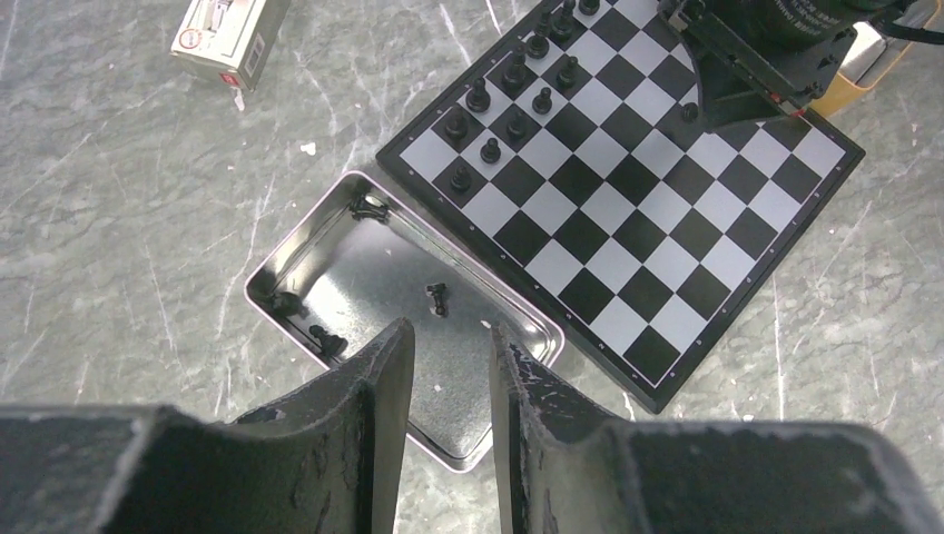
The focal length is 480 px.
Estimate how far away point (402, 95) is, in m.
0.399
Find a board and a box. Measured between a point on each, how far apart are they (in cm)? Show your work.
Board: at (633, 216), depth ≈ 36.9 cm
Box: at (227, 32), depth ≈ 36.5 cm
Offset in the image plane ≈ 34.2 cm
Depth offset = 36.9 − 36.5 = 0.4 cm
Straight-line distance = √(offset in the image plane² + depth offset²) = √(34.2² + 0.4²) = 34.2 cm
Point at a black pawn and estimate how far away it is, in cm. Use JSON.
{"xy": [477, 99], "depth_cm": 37.6}
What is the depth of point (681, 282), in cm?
36.0
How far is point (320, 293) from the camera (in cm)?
36.2
